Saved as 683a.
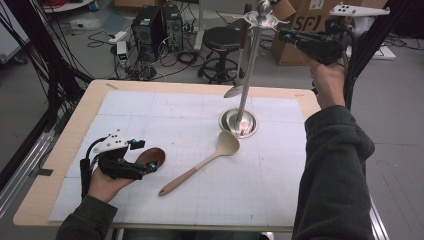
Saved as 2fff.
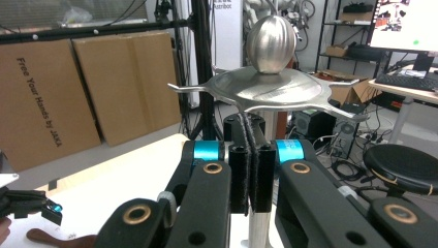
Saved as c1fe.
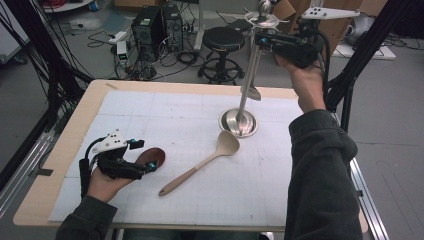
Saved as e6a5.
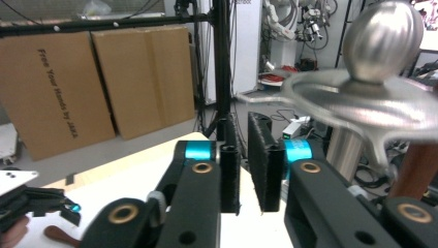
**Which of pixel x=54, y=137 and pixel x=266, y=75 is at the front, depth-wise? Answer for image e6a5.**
pixel x=54, y=137

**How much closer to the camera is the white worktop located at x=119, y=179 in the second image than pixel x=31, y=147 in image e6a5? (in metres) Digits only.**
1.04

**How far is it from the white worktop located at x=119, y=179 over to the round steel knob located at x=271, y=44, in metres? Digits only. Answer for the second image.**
0.65

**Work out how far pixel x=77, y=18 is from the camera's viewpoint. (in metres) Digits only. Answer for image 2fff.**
1.91

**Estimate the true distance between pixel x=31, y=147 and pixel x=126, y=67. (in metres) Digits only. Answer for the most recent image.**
0.93

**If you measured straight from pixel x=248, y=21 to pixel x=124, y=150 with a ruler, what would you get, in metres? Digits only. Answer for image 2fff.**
2.02

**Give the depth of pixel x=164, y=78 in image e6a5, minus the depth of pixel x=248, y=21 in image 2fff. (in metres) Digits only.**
-0.70

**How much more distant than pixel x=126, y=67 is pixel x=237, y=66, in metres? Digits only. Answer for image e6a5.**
0.68

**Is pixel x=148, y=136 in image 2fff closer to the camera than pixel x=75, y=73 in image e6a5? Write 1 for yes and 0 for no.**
0

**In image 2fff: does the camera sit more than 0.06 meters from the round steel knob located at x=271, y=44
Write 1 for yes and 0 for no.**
1

